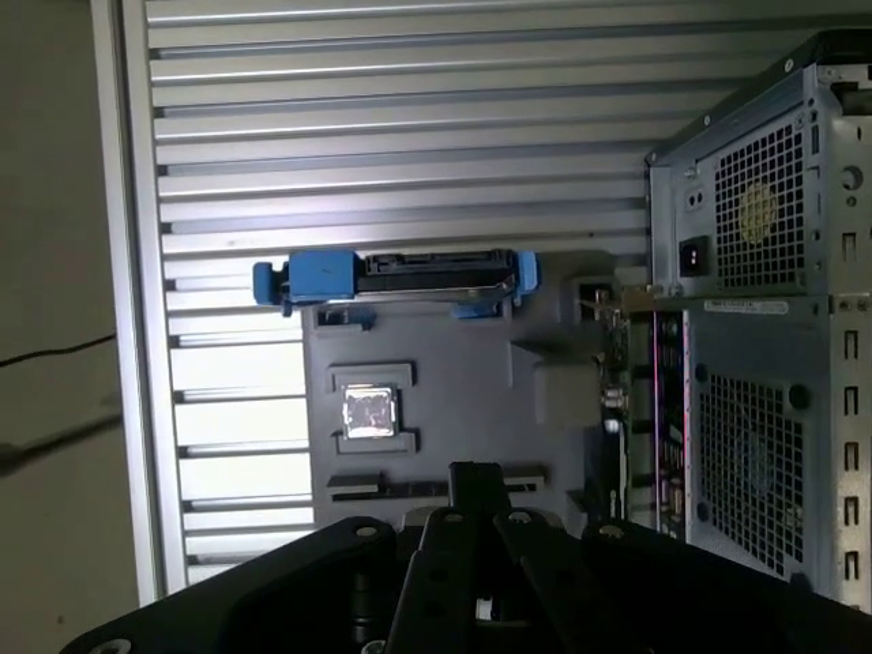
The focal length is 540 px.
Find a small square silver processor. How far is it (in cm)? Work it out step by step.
Pixel: (368, 405)
Opposite edges: (344, 412), (397, 412)
Apparent size = 397 - 344 = 53 px
Physical size ≈ 3.5 cm
Distance from the camera = focal length × physical size / apparent size = 540 × 3.5 / 53 = 35.7 cm
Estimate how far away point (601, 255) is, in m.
0.374
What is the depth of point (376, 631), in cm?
10.9
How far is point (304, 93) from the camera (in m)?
0.370
